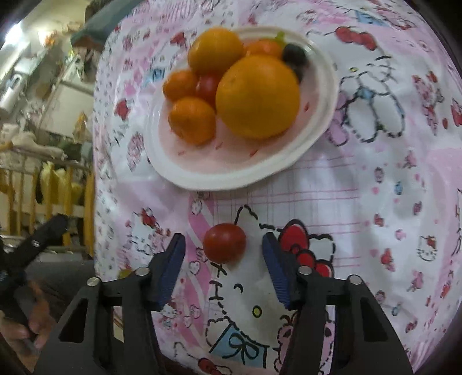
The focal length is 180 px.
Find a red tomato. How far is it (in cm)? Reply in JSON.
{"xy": [225, 240], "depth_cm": 12.2}
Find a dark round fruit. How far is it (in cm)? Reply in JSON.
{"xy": [294, 55], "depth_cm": 10.9}
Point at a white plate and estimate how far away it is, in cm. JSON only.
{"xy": [231, 161], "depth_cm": 14.5}
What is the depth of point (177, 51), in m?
0.21
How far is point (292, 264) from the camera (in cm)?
8.2
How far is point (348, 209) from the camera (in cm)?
9.8
